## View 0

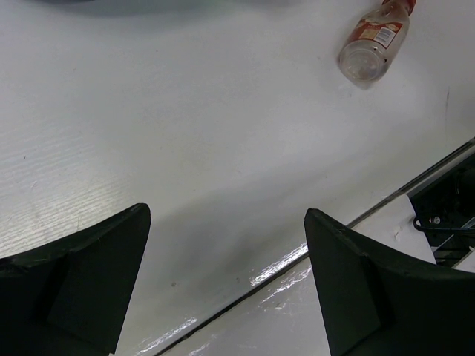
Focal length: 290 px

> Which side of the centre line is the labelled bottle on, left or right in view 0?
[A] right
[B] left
A
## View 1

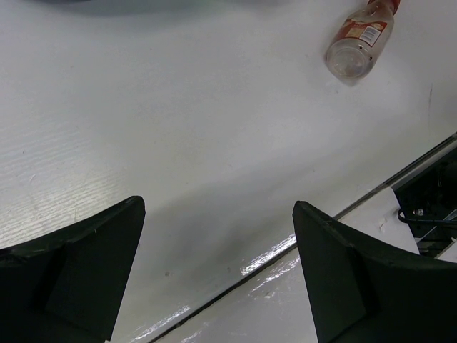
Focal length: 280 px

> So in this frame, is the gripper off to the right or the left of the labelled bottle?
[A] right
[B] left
B
